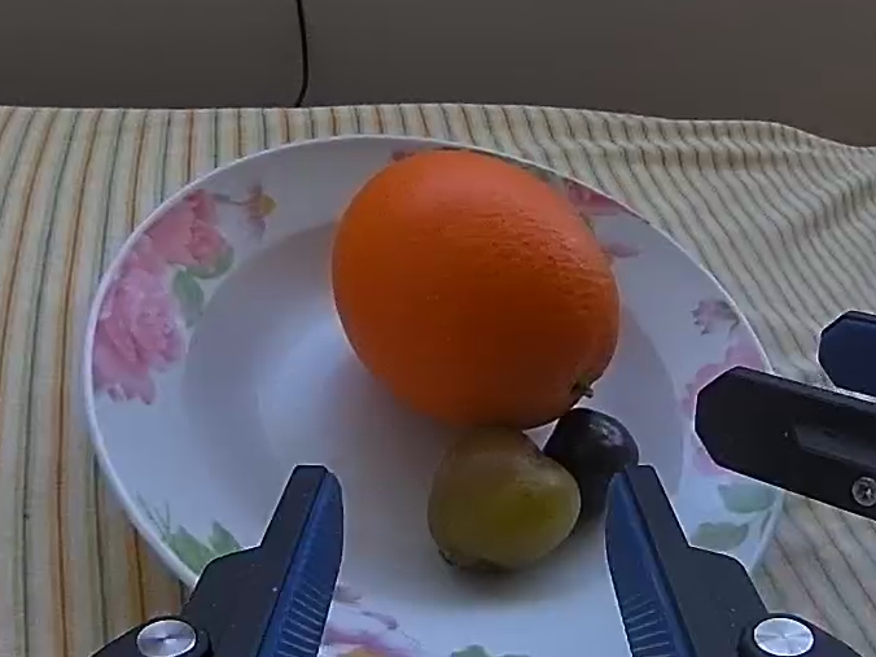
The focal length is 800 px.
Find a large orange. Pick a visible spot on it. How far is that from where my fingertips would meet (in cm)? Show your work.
Where the fingertips would meet: pixel (473, 489), depth ≈ 13.1 cm
Large orange: pixel (472, 289), depth ≈ 16.9 cm
Forward = object depth - fingertip depth = 16.9 - 13.1 = 3.8 cm
Right of the fingertips ≈ 0.0 cm
Down from the fingertips ≈ -3.3 cm
Total distance = √(forward² + right² + down²) = √(3.8² + 0.0² + (-3.3)²) = 5.0 cm
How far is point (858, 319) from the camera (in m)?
0.16
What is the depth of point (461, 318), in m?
0.17
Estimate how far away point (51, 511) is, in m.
0.16
